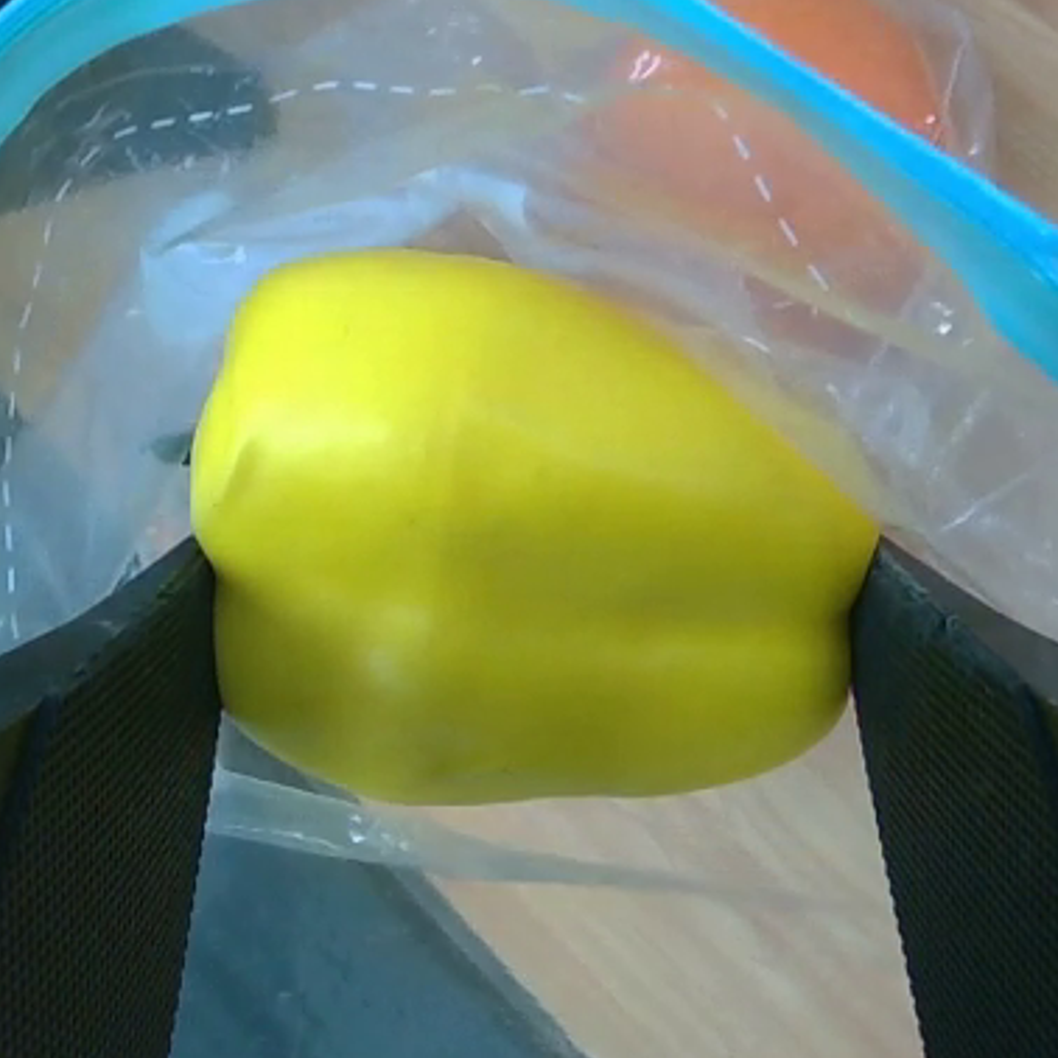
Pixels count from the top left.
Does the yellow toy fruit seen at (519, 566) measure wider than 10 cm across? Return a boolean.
False
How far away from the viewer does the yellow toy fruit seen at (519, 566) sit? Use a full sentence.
The camera sees the yellow toy fruit seen at (519, 566) at a depth of 11.4 cm.
